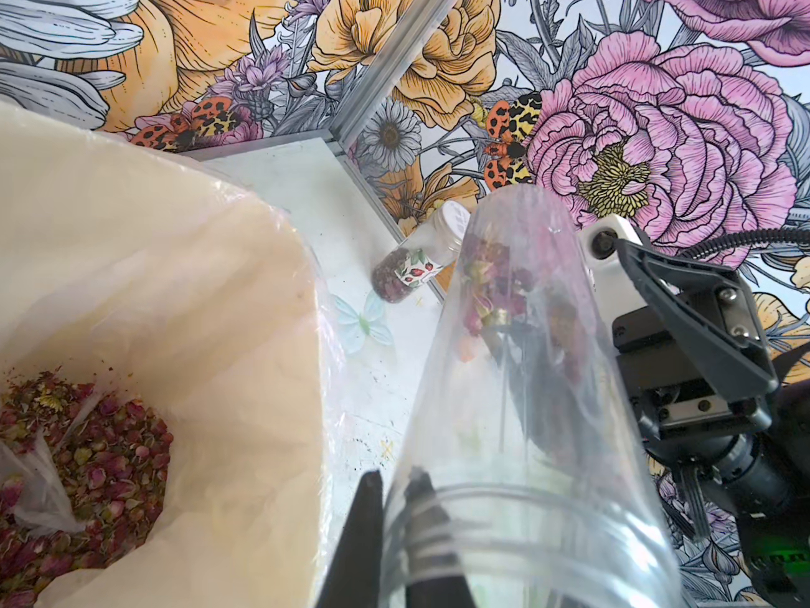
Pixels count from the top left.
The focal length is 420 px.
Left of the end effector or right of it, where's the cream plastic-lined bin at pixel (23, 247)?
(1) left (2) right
1
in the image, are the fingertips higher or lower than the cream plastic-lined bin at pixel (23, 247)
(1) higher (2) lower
2
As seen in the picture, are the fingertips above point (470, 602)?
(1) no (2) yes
2
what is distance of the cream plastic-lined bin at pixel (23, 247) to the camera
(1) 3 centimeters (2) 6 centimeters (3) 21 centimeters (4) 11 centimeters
3
